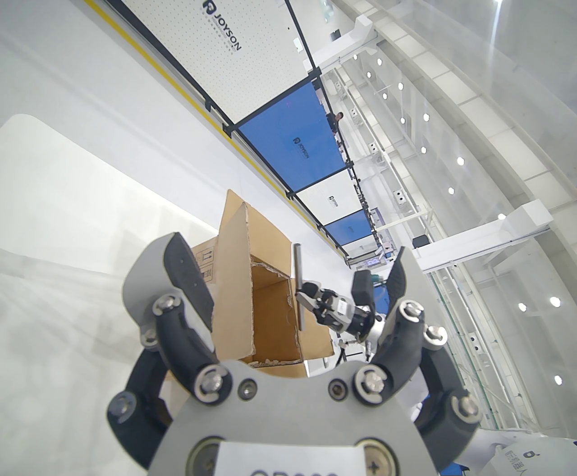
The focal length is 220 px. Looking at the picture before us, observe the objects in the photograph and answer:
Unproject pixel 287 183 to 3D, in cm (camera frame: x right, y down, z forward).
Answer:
(-8.8, -85.7, 337.5)

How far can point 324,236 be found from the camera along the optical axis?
4950 mm

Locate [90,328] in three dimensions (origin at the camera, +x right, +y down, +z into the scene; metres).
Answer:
(-0.316, 0.141, 0.316)

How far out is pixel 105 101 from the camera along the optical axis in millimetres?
1157

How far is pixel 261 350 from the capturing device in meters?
0.603

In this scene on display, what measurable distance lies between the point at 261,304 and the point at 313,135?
2554 mm

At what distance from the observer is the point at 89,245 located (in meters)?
0.358

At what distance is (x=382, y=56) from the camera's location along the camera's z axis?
6566mm

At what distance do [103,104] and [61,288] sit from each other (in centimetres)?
139.6

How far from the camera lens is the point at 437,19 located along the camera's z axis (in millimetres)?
4816

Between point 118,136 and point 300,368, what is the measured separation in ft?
4.932

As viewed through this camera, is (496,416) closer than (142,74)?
No

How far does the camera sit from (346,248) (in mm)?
5689

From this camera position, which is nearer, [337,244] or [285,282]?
[285,282]

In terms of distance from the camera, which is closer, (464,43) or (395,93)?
(464,43)

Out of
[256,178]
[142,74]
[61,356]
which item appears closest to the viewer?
[61,356]

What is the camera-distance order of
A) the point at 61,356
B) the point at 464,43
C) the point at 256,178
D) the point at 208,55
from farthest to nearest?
the point at 464,43 > the point at 256,178 > the point at 208,55 > the point at 61,356

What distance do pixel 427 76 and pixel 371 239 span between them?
4609 millimetres

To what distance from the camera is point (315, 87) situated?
2.197m

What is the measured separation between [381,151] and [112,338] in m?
8.006

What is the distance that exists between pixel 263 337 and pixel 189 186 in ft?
4.381

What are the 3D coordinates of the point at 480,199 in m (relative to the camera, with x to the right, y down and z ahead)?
(4.940, -1.026, 5.465)

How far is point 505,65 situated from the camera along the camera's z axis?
3966 millimetres
